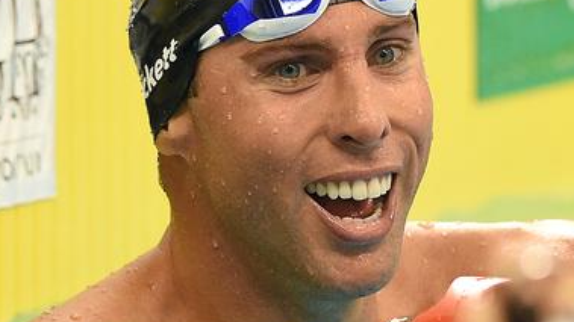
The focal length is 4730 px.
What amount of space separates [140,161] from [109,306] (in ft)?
9.82

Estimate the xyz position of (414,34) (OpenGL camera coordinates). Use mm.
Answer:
(209, 209, -7763)

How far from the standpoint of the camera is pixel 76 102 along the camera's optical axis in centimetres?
1059

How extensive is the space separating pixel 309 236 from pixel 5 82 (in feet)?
7.72

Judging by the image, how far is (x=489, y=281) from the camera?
6.55 metres

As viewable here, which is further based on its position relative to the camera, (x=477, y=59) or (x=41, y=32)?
(x=477, y=59)

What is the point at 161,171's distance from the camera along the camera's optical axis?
814 centimetres

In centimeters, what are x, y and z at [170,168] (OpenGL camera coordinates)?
(-20, -1, -807)

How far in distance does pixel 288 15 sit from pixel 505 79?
22.9 feet

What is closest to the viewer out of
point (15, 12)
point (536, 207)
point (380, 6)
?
point (380, 6)

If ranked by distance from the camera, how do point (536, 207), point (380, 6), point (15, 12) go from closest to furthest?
point (380, 6) < point (15, 12) < point (536, 207)

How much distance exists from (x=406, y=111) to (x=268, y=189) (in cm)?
26

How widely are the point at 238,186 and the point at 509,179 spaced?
6812 mm

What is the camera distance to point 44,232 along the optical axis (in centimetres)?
1027

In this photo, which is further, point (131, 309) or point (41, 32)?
point (41, 32)

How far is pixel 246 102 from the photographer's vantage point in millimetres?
7571

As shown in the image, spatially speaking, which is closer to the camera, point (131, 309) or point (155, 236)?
point (131, 309)

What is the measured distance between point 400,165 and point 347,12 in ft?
0.85

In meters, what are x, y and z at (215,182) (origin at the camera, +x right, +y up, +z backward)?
(-0.12, -0.03, -7.76)

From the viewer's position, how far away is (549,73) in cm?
1485

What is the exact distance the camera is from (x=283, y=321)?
7.94m

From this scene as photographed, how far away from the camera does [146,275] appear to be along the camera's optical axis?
324 inches

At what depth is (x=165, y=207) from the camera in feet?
36.4
